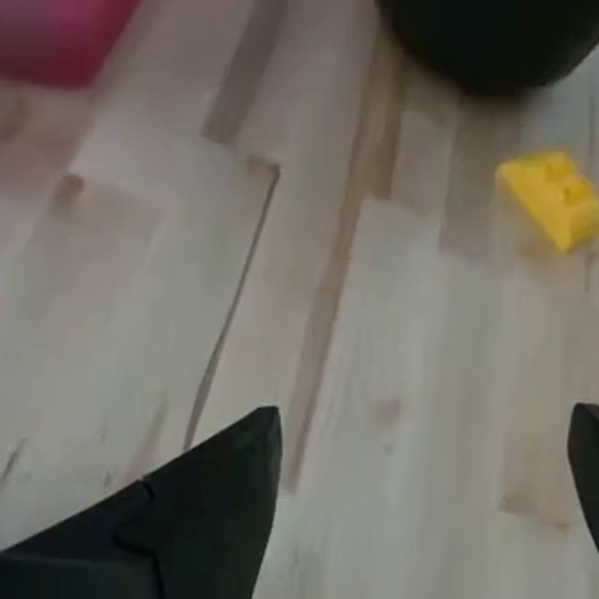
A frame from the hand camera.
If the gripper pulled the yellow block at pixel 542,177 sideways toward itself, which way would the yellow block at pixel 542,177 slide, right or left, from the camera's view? Left.
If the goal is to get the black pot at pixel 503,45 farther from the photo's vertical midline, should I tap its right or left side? Left.
